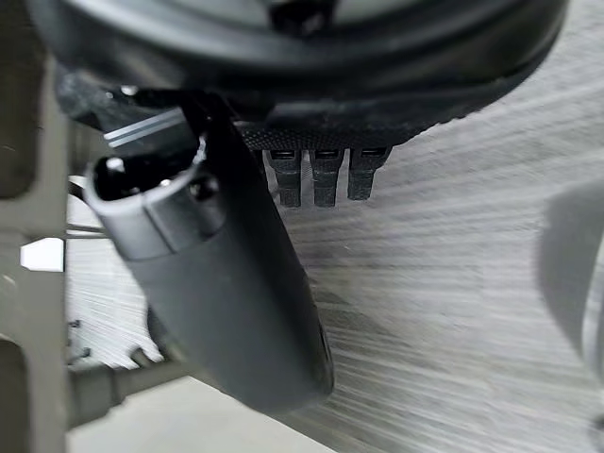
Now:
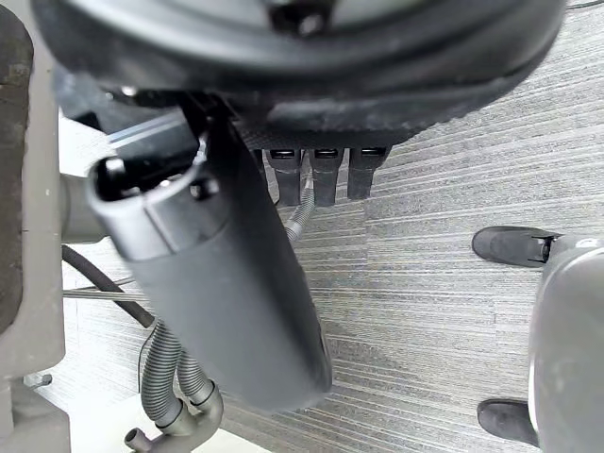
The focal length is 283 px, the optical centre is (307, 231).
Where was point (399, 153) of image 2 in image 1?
hidden
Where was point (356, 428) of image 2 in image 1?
[350, 396]
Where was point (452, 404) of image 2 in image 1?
[441, 371]
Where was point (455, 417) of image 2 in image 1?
[443, 385]
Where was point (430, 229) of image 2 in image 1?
[422, 199]
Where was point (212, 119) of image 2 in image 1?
on the gripper
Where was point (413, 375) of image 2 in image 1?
[404, 342]
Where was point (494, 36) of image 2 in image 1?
on the gripper
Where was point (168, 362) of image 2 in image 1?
hidden
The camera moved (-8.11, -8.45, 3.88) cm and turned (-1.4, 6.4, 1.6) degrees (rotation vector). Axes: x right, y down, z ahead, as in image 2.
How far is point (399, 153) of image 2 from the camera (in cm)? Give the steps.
In image 1: hidden, so can't triangulate
Estimated depth: about 60.9 cm
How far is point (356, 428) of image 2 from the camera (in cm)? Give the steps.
In image 1: (350, 396)
Lens distortion: small
Corrected for the turn = (350, 396) rotated by (1.4, -6.4, -1.6) degrees = (322, 384)
Parallax in y = 384 - 428 = -44 px
Pixels from centre = 384 - 231 = 153 px
Depth = (focal length * move down - pixels from centre * move ahead) / parallax = (283 * (-8.45) - 153 * 3.88) / (-44) = (-2391.35 - 593.64) / (-44) = -2984.99 / (-44) = 67.8 cm
